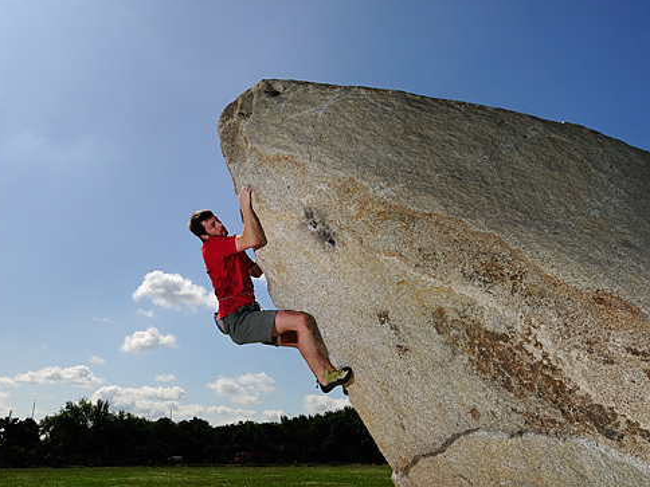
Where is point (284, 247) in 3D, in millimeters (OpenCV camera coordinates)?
(-453, 30, 8037)

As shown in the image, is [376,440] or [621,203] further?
[376,440]

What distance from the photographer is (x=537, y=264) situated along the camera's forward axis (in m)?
6.83

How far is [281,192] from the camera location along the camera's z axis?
7.90 metres

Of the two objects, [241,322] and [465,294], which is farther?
[241,322]

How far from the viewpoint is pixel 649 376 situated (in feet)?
21.4

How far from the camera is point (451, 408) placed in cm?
754

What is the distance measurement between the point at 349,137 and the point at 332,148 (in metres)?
0.22

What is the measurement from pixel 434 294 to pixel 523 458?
5.91ft

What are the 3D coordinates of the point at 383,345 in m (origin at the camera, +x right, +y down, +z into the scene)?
(0.62, 1.06, 7.68)

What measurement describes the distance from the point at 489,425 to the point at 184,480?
27.7 metres

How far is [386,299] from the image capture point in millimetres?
7520

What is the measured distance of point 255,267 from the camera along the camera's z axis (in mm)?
8722

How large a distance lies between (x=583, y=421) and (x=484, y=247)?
1.83 m

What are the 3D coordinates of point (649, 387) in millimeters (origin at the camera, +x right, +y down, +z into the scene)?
(2909, 1269, 6517)

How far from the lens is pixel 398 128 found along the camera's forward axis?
7.58 metres

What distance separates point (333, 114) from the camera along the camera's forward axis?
7.76 m

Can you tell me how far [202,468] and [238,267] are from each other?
127 ft

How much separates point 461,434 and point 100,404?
206 ft

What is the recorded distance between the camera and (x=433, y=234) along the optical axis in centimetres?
717
